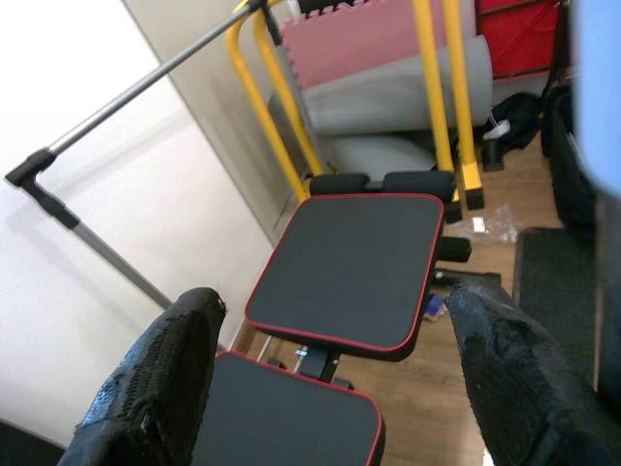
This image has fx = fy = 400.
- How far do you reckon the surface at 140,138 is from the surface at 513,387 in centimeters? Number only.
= 85.4
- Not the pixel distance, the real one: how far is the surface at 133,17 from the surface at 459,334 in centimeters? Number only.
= 94.9
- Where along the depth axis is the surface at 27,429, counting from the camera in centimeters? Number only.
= 58.7
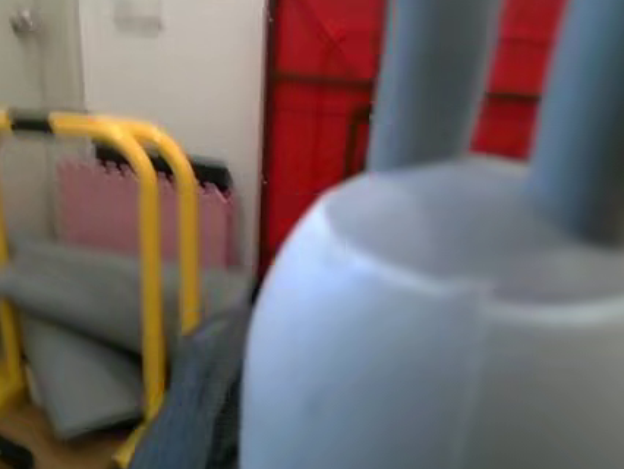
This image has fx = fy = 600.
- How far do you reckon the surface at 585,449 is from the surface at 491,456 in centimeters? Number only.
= 0.8
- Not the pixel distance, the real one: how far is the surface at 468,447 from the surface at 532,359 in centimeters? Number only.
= 0.9
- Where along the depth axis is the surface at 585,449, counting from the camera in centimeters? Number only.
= 5.2
